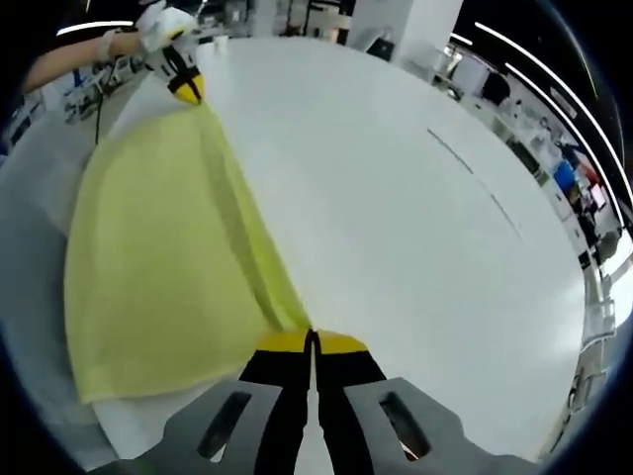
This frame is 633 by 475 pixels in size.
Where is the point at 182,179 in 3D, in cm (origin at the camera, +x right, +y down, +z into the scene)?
(-12.3, -5.6, 16.6)

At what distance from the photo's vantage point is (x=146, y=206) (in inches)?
5.61

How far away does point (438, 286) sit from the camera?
0.152m

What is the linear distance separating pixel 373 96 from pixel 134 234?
471 mm

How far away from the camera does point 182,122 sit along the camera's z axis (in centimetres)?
21.8

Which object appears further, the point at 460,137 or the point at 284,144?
the point at 460,137

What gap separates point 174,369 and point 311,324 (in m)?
0.097

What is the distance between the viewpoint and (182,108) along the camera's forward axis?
9.51 inches

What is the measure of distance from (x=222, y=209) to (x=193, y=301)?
0.076 meters

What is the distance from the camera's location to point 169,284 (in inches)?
4.64

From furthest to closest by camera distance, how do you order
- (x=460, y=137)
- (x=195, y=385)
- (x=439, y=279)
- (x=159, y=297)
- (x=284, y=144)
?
(x=460, y=137) > (x=284, y=144) > (x=439, y=279) > (x=159, y=297) > (x=195, y=385)

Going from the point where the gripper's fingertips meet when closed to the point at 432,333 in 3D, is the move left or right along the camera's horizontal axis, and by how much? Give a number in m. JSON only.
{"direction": "right", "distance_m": 0.080}

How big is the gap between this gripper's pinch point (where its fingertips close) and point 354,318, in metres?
0.017

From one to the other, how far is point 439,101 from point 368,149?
1.958 ft

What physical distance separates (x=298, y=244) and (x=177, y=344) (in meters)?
0.112

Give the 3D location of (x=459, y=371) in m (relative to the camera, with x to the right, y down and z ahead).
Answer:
(0.119, 0.108, 0.113)

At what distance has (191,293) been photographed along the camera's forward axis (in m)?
0.119

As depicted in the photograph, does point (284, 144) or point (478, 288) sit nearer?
point (478, 288)

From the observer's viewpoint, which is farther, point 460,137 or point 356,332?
point 460,137

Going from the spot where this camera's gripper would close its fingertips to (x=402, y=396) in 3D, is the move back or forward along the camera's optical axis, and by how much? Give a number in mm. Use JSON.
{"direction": "back", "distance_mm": 78}

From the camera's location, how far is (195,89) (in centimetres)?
22.9

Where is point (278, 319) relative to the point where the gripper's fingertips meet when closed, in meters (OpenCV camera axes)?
(-0.033, -0.005, -0.004)

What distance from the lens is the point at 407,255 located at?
0.536ft

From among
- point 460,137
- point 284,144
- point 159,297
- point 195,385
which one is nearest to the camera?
point 195,385

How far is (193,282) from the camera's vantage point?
0.123 meters

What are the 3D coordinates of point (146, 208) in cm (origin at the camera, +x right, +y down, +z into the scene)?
(-14.6, -2.7, 14.2)

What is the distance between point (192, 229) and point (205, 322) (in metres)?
0.072
